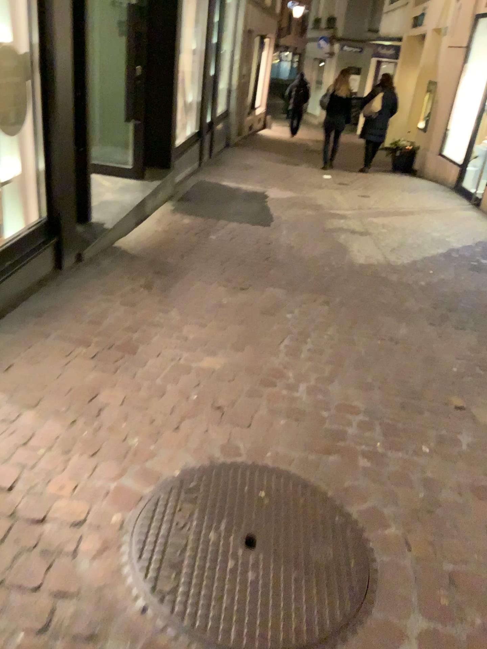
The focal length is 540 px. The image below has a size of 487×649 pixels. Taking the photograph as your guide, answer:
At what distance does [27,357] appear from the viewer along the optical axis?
2.38 meters

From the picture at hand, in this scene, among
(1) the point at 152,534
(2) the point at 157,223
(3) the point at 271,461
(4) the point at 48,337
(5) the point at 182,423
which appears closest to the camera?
(1) the point at 152,534

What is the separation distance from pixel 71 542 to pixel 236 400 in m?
0.96

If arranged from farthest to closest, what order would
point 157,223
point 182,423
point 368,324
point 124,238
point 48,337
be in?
point 157,223 → point 124,238 → point 368,324 → point 48,337 → point 182,423

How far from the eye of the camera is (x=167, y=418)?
2.11 meters

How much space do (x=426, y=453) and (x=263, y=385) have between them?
0.74 metres

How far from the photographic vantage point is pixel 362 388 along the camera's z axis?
8.43 feet

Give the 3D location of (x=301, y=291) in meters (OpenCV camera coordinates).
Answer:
(0.41, -0.18, 3.73)

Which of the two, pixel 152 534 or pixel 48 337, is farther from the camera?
pixel 48 337

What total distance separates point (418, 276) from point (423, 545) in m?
3.11

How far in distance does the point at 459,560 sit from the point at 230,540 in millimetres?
692

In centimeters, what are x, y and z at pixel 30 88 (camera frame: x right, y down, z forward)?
(-110, -119, 282)

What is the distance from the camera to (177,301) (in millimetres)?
3219

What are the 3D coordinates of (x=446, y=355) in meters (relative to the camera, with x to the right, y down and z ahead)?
(1.15, 0.21, 3.05)

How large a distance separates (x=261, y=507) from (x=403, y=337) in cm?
181

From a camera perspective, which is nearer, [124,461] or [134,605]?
[134,605]

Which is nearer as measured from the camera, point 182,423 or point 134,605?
point 134,605

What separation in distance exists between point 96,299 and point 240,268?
1245 millimetres

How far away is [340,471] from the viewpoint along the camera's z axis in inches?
76.8

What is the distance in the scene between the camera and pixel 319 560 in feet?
5.10

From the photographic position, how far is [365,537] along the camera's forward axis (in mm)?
1662

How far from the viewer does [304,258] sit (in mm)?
4469

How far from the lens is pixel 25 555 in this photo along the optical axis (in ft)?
4.72
